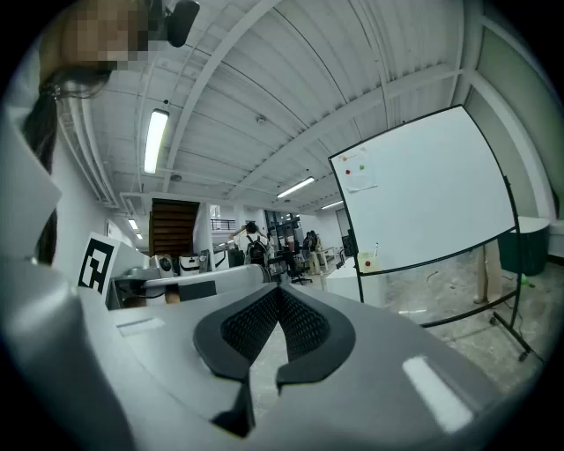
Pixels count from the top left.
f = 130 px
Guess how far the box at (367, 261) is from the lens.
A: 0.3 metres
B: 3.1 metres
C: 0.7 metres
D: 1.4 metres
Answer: C
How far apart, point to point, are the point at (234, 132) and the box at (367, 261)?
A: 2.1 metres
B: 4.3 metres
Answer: A
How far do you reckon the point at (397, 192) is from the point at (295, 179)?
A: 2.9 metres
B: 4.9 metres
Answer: A
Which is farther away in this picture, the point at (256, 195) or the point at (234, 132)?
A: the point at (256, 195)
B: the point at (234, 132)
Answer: A
